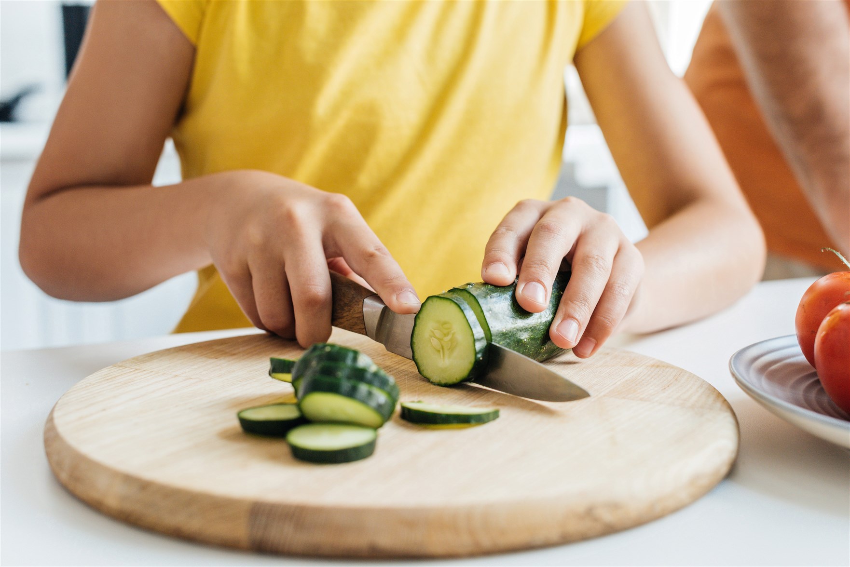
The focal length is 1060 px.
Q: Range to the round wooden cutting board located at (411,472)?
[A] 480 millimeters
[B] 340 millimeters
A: [A]
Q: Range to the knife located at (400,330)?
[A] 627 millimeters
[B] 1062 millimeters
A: [A]
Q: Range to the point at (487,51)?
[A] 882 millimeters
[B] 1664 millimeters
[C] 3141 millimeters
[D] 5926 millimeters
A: [A]
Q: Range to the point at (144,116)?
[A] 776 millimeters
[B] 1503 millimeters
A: [A]
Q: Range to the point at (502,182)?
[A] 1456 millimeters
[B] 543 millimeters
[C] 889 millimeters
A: [C]
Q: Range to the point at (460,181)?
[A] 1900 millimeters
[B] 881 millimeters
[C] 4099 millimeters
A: [B]
